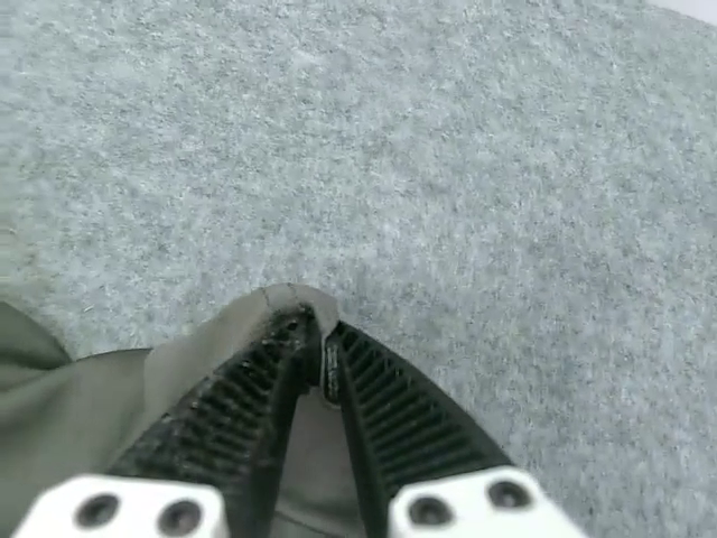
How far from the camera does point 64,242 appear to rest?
197mm

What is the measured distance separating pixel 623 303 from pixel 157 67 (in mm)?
232

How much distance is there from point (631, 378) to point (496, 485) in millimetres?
168

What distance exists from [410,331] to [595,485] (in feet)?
0.30

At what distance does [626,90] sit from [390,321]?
180 millimetres

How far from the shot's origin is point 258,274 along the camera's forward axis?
0.671ft

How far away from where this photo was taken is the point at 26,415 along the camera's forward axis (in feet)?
0.53

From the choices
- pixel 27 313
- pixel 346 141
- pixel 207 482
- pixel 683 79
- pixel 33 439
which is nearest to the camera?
pixel 207 482

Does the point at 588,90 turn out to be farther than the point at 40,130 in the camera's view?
Yes

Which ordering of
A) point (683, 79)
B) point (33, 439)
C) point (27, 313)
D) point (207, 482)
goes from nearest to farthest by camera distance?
1. point (207, 482)
2. point (33, 439)
3. point (27, 313)
4. point (683, 79)

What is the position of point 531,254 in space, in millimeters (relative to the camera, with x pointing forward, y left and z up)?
(227, -80, 3)

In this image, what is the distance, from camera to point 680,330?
228 millimetres

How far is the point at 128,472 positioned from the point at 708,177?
0.29 metres

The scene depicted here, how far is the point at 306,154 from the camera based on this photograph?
0.23 m

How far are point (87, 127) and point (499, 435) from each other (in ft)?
0.69

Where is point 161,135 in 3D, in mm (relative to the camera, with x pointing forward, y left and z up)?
(217, 81, 54)

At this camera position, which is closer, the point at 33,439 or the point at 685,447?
the point at 33,439

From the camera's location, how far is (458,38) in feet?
0.85

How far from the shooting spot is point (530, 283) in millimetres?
223

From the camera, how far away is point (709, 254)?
243 millimetres

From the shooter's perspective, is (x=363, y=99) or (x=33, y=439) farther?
(x=363, y=99)

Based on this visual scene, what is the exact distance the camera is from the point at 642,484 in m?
0.20

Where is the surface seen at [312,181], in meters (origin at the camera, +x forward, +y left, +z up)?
(0.221, 0.018, 0.036)
